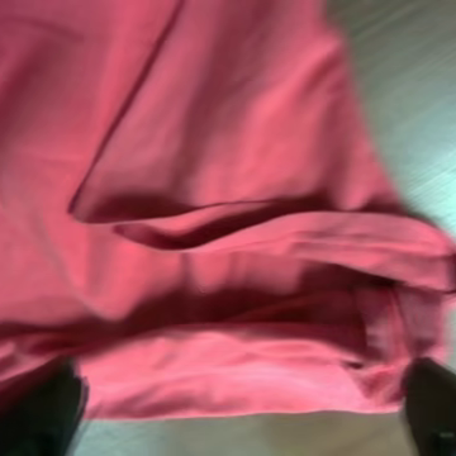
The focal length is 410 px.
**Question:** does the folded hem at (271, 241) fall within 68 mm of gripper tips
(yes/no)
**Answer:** No.

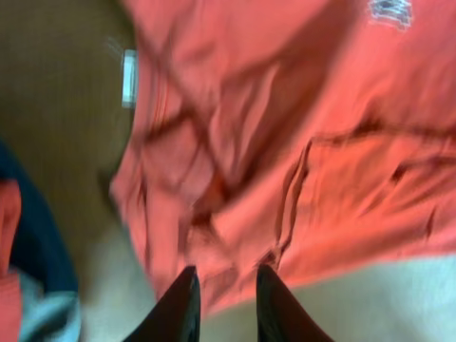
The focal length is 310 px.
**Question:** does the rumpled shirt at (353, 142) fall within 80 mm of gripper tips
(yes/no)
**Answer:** No.

